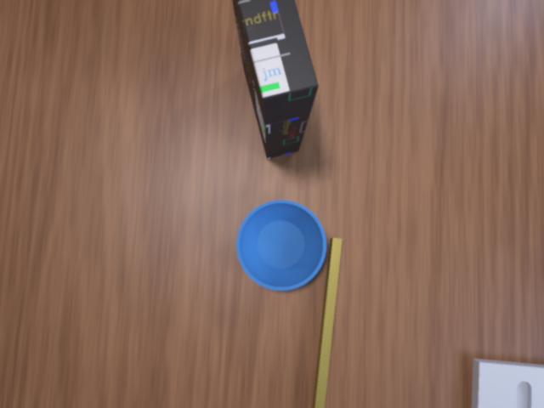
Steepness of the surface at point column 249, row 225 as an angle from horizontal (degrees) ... 60
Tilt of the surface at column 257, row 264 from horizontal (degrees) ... 55
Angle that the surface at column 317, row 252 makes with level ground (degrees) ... 61
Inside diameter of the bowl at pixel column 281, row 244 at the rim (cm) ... 8.0
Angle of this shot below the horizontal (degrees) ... 84
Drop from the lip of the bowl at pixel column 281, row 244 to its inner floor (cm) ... 2.5
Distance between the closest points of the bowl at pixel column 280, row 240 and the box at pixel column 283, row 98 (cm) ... 4.7
